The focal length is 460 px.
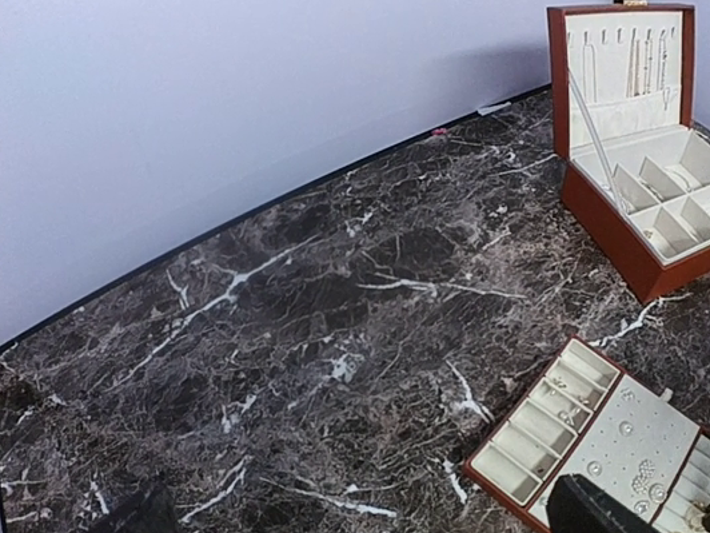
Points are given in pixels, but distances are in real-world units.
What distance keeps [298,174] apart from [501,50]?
1.193 ft

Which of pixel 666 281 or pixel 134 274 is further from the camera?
pixel 134 274

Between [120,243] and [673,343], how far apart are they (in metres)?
0.628

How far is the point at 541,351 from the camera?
39.3cm

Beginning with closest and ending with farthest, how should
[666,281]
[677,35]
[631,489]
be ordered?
[631,489], [666,281], [677,35]

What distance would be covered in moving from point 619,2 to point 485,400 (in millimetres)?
776

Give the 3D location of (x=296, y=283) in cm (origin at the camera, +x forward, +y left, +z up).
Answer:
(48.2, 6.1, -1.8)

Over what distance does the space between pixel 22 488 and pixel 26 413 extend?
91 mm

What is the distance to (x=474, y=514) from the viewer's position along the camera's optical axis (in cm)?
31.1

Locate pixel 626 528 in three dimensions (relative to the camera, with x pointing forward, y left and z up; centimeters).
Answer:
(6.3, -4.9, -4.7)

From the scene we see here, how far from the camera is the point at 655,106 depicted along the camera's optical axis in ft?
1.571

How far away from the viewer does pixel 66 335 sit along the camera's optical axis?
18.70 inches

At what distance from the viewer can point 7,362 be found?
458 mm

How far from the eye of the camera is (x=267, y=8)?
431 mm

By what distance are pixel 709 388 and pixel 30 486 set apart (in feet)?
2.237

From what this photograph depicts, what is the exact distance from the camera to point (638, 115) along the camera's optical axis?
1.574 feet

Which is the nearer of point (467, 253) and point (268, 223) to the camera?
point (467, 253)

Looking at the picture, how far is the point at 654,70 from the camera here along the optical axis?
1.491 feet

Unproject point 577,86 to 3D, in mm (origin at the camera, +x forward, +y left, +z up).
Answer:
(413, -231, 187)

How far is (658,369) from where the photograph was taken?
0.359 meters

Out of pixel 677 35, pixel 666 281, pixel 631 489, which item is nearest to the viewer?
pixel 631 489

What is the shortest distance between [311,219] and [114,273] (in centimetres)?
26.6

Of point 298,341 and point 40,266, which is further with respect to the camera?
point 40,266
